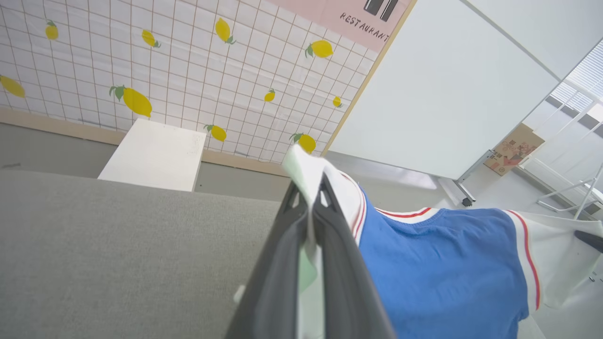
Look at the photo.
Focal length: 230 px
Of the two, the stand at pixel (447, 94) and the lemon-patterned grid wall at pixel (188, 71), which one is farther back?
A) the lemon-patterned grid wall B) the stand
B
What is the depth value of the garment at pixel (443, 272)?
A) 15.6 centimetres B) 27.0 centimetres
B
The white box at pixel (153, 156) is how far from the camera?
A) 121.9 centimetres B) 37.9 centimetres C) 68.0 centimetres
C
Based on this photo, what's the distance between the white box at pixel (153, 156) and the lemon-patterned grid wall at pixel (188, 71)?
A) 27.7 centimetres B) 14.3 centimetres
A
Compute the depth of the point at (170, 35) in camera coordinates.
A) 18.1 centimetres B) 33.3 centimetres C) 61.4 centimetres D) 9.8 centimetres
C
